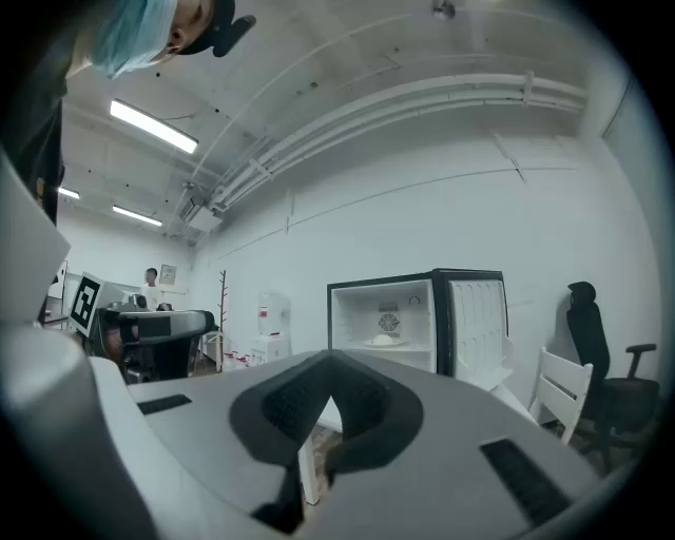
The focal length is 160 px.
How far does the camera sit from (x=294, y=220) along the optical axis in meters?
1.878

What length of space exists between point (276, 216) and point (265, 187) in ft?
2.911

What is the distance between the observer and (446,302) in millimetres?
400

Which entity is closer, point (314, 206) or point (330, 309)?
point (330, 309)

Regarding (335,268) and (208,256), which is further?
(208,256)

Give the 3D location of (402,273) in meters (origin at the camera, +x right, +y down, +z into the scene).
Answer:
(0.529, 0.021, 1.155)

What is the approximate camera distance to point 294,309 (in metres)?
1.590

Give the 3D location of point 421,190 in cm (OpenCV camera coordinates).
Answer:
(76.7, -69.8, 119.3)

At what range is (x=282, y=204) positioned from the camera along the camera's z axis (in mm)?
2090

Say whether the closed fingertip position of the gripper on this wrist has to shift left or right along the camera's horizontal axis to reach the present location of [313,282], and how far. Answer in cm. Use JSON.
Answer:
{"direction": "left", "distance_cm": 17.8}

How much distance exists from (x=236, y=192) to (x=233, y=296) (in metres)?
1.601

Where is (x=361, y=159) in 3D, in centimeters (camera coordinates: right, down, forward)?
(32.3, -125.9, 158.0)

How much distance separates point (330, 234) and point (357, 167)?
84.9 centimetres

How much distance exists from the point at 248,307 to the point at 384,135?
2.756 metres

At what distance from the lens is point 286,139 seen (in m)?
1.327

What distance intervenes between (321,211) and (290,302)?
1.036m

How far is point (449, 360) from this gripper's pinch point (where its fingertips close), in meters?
0.470

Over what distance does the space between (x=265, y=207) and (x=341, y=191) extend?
1.342m

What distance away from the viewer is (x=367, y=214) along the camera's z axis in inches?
55.32

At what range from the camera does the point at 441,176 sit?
1119mm

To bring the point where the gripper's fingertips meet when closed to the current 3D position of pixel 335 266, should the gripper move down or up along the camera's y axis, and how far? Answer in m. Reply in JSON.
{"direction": "up", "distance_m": 0.095}

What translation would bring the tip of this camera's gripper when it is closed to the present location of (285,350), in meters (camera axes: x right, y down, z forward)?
(-0.470, 0.751, 1.371)

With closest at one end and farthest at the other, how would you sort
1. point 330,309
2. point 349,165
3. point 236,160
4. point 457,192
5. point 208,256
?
point 330,309 < point 457,192 < point 349,165 < point 236,160 < point 208,256

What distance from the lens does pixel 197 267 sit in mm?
3555

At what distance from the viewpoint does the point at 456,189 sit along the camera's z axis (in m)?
1.042

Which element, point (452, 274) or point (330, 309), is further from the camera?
point (330, 309)

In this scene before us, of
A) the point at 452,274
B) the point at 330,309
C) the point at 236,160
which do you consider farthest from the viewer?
the point at 236,160
